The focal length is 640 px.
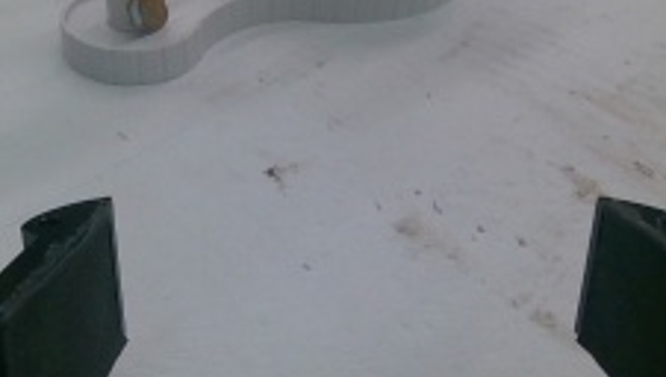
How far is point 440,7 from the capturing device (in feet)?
1.127

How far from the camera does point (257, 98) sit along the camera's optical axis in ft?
0.864

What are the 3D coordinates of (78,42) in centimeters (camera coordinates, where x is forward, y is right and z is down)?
(25.6, -10.3, -5.9)

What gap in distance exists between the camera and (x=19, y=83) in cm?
25.1

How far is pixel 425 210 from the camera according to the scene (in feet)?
0.743

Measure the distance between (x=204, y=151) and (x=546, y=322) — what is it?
0.130 metres

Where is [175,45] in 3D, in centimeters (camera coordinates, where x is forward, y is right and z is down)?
(26.3, -6.5, -5.8)

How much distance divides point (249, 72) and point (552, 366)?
0.554 feet

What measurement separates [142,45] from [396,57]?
4.50 inches

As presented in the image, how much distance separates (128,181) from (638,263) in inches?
6.65

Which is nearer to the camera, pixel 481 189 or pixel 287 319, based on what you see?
pixel 287 319

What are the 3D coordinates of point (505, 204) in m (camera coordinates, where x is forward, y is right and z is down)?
(0.235, 0.062, 0.006)

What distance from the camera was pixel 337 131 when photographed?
25.4 centimetres

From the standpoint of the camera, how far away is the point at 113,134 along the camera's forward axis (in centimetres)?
23.5

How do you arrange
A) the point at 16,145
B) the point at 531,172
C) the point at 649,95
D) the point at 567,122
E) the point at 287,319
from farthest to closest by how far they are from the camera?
1. the point at 649,95
2. the point at 567,122
3. the point at 531,172
4. the point at 16,145
5. the point at 287,319

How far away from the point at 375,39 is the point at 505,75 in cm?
6.2

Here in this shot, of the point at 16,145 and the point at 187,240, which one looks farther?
the point at 16,145

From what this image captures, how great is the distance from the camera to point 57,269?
0.263 ft

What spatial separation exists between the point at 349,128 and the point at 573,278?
10.0cm

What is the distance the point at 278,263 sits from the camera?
20.0cm

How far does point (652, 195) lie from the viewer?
25.0 centimetres

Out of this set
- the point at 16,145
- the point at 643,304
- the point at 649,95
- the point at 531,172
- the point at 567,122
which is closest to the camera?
the point at 643,304

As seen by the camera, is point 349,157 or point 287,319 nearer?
point 287,319
